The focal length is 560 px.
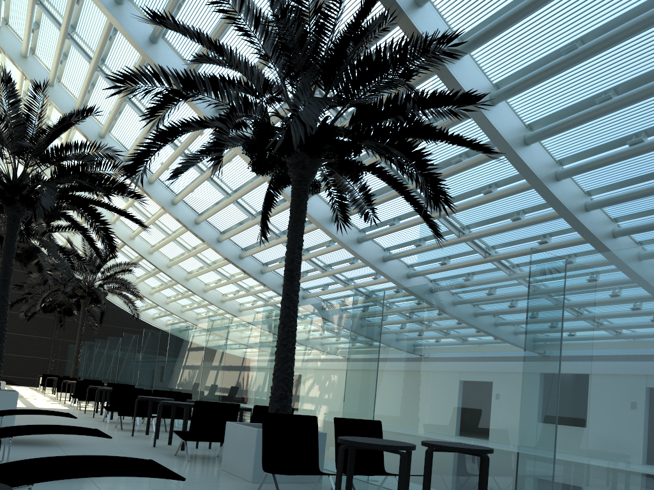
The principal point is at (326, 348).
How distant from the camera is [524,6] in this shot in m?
7.47

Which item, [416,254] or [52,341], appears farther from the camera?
[52,341]

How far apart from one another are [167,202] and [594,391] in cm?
1633

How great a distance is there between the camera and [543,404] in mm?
5130

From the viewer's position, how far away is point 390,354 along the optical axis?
7.48 m

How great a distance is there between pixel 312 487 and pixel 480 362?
233 cm

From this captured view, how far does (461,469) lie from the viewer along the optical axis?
6.16m

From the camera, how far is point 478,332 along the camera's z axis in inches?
244

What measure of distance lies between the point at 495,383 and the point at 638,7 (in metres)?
5.41

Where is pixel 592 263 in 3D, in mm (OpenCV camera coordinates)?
(2442, -786, 5124)

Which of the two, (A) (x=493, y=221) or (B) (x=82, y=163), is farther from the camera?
(A) (x=493, y=221)

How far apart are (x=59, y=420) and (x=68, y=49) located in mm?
10218

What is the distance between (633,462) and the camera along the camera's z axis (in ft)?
15.0

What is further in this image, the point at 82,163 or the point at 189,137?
the point at 189,137

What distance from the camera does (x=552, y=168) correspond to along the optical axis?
32.2 feet

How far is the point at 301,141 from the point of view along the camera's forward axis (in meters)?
7.04

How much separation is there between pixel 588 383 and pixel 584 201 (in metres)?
6.52

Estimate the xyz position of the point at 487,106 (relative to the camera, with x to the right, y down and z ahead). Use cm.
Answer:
(258, -389, 896)

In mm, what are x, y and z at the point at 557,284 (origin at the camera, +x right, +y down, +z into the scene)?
(2183, -610, 5280)

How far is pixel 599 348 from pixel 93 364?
23100 mm

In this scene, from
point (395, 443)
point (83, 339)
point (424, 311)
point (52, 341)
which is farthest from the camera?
point (83, 339)

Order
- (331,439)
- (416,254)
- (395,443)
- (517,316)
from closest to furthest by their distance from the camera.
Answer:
(395,443)
(517,316)
(331,439)
(416,254)

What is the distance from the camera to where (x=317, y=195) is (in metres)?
14.5
